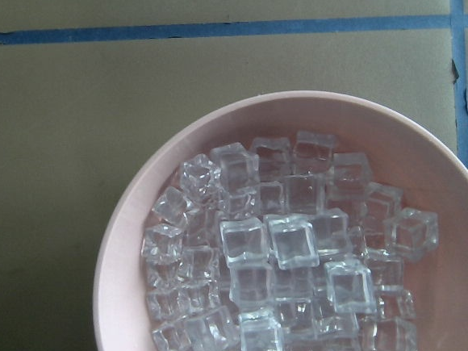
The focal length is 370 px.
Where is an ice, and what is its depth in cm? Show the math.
Position in the image: (411, 231)
Edges: (411, 208), (411, 261)
Span in pixels = 261 - 208 = 53 px
Physical span ≈ 3.1 cm
Depth = focal length * physical span / span in pixels = 370 * 3.1 / 53 = 21.6 cm
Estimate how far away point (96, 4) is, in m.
0.279
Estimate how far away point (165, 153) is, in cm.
17.9
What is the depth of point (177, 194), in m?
0.223
